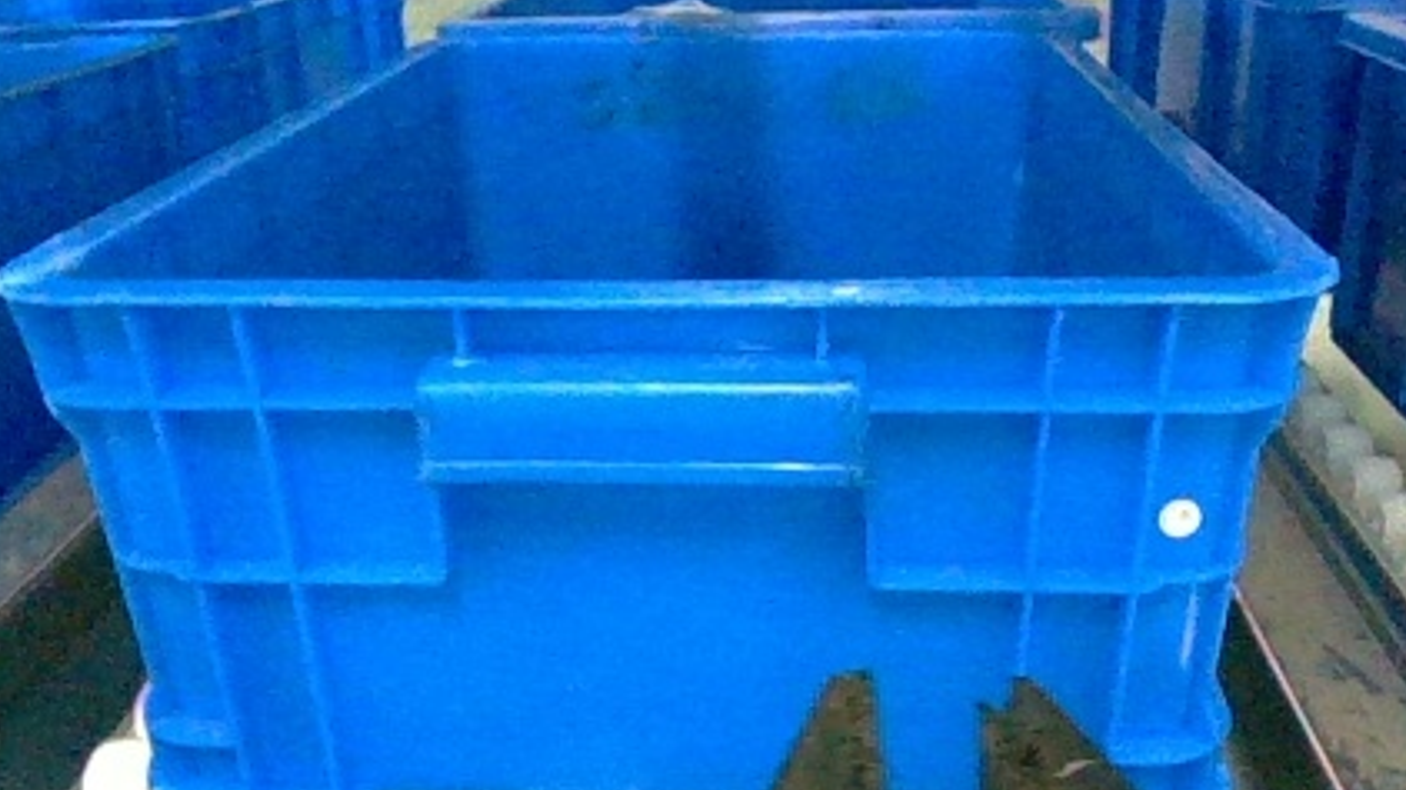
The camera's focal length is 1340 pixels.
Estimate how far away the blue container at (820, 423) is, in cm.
32.9
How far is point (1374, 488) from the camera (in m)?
0.59
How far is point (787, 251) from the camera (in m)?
0.73
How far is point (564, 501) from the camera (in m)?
0.33
